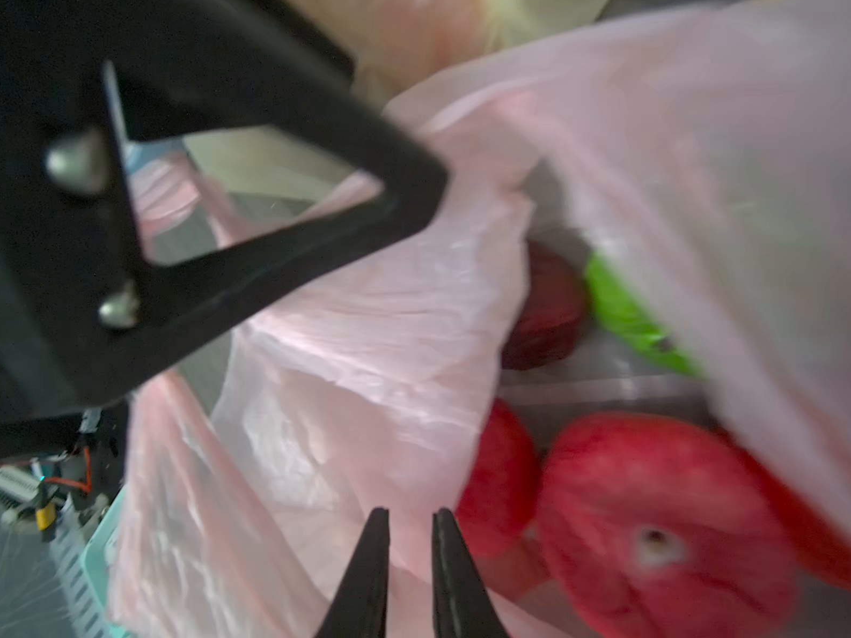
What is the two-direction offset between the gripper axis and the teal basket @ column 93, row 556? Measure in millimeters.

238 millimeters left and 171 millimeters down.

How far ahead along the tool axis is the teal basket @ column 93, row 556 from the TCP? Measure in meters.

0.096 meters.

